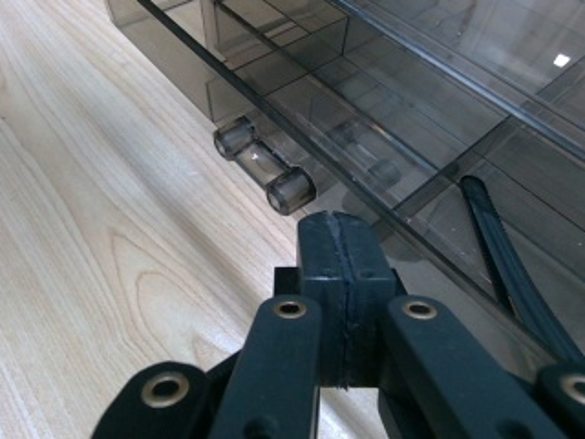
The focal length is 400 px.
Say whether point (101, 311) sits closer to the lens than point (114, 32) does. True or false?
True
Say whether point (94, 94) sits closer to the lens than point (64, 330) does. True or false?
False
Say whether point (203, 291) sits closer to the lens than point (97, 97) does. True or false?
True
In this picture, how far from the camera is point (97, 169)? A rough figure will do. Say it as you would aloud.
Twenty-two centimetres
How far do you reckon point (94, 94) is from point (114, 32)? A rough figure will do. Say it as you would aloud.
Seven centimetres
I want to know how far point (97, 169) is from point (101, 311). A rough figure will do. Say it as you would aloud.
Nine centimetres
